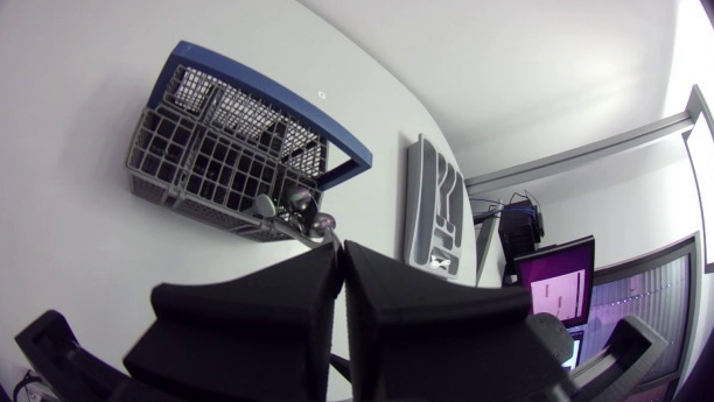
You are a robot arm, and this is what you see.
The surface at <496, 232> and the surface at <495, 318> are one hundred forty-seven centimetres apart.
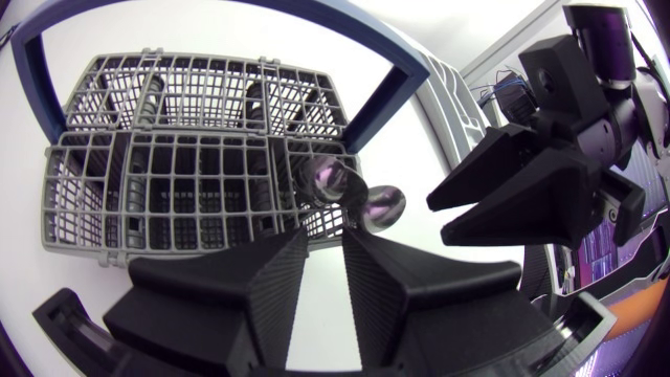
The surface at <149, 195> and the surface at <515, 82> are one hundred fifty-two centimetres apart.
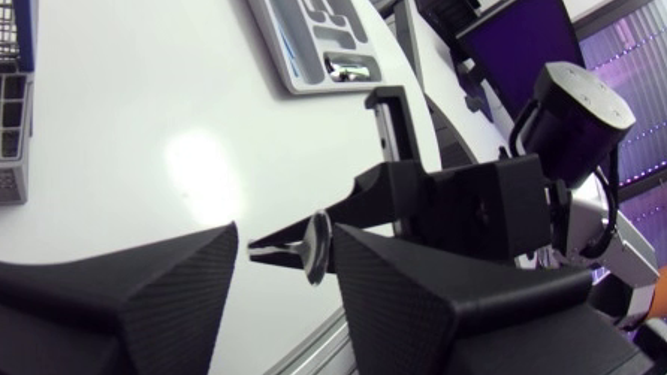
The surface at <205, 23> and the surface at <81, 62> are twenty centimetres apart.
